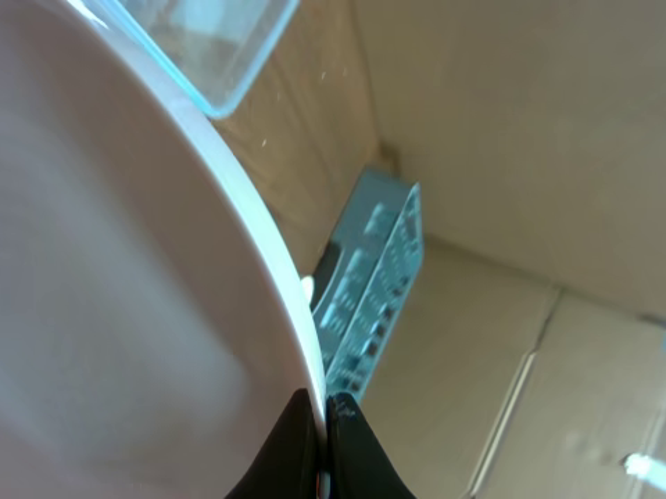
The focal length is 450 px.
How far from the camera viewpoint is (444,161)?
2.796 ft

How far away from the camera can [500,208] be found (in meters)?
0.93

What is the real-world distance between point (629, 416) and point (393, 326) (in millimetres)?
579

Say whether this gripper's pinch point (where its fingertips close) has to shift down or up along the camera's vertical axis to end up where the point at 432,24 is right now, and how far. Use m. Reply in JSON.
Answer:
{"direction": "up", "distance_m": 0.311}

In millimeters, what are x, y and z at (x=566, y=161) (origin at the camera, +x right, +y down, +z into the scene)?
(349, -132, 677)

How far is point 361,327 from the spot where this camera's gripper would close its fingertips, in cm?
95.7

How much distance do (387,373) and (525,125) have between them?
77.3cm

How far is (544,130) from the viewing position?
0.64 m

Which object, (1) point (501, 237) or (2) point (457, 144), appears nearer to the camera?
(2) point (457, 144)

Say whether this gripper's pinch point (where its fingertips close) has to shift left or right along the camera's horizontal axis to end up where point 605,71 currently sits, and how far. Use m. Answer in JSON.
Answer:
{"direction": "right", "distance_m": 0.303}

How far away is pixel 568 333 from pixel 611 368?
0.12 metres

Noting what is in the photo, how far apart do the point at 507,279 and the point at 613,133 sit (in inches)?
26.39

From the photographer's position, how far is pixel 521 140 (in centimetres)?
68.3

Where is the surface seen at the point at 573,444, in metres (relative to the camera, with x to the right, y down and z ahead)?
(0.556, 0.450, 1.040)

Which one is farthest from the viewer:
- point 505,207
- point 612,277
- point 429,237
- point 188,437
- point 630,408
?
point 429,237

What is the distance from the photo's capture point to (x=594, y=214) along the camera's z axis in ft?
2.54

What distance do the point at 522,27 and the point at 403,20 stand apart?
148mm

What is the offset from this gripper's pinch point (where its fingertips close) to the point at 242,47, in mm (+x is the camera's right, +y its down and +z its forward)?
(-52, -155, 174)

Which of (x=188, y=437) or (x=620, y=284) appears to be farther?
(x=620, y=284)

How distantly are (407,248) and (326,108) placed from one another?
0.52 m

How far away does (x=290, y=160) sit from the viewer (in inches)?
23.01

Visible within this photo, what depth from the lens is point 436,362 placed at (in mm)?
1187

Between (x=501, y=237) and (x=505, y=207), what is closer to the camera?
(x=505, y=207)

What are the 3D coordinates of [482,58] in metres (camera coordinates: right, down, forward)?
(0.187, -0.240, 0.568)

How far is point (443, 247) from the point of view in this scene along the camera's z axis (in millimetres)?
1273

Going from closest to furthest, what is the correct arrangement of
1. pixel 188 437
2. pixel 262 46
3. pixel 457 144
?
pixel 188 437 < pixel 262 46 < pixel 457 144

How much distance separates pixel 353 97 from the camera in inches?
27.04
